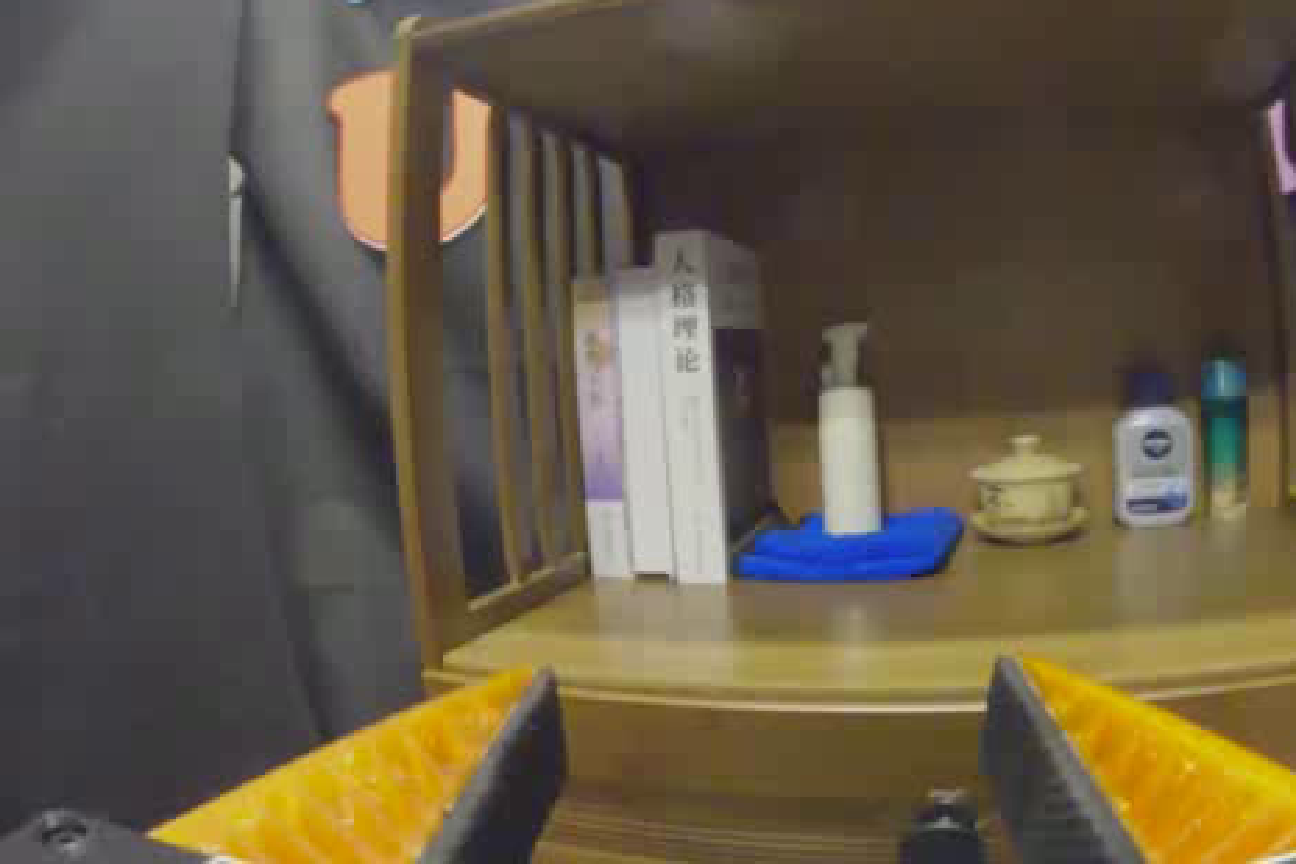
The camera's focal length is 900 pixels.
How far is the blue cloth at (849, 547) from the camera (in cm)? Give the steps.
Real size ≈ 15.1 cm
Opposite edges: (739, 555), (956, 540)
Size in the image = √((956 − 739)² + (555 − 540)²) = 218 px
Distance from the camera = focal length × real size / size in the image = 900 × 15.1 / 218 = 62.3 cm
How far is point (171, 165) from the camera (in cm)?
100.6
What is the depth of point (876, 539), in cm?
59.2
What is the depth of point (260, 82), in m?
1.136
